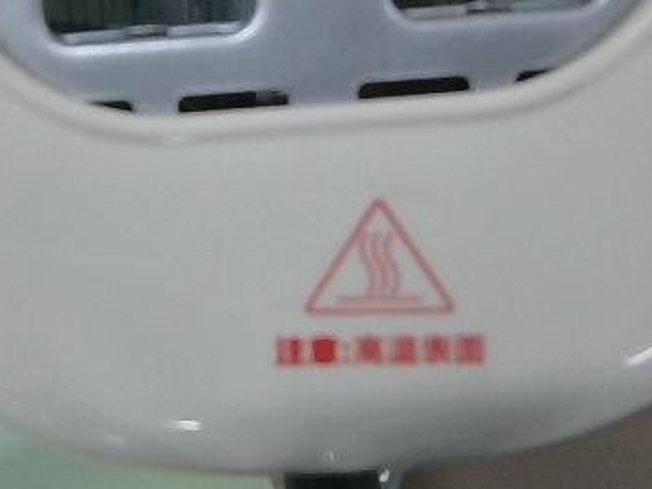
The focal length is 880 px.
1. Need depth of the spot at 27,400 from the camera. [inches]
The spot at 27,400 appears at a camera distance of 4.4 inches.
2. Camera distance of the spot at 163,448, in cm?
The estimated depth of the spot at 163,448 from the camera is 11.5 centimetres.
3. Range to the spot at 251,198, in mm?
In camera coordinates, the spot at 251,198 has a depth of 105 millimetres.
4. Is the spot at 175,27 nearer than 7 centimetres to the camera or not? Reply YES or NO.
NO
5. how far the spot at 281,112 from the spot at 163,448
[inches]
The spot at 281,112 and the spot at 163,448 are 1.8 inches apart.
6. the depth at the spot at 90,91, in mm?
The depth of the spot at 90,91 is 105 millimetres.
